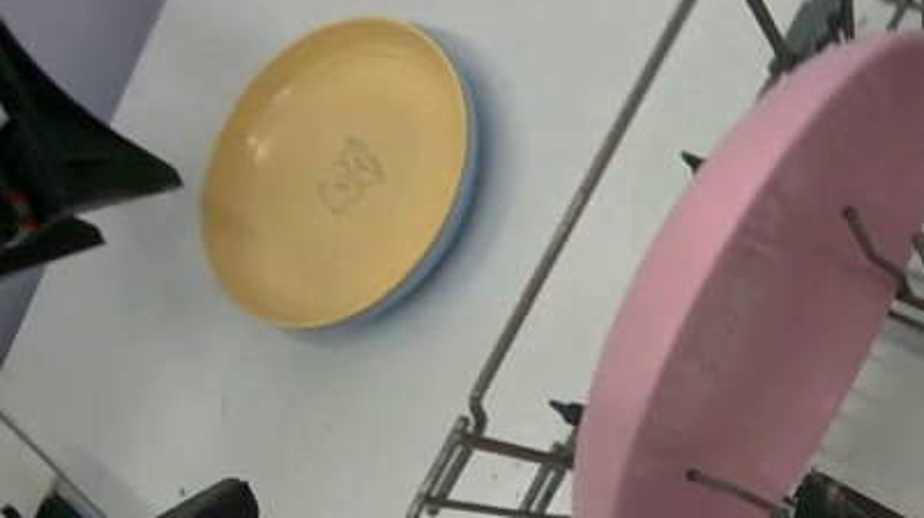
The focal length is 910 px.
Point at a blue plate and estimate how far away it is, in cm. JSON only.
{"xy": [452, 219], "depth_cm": 50.6}
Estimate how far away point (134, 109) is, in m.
0.717
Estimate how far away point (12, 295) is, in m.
0.779
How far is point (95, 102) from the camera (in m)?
0.764
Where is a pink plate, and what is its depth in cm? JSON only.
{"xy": [770, 307], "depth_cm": 31.3}
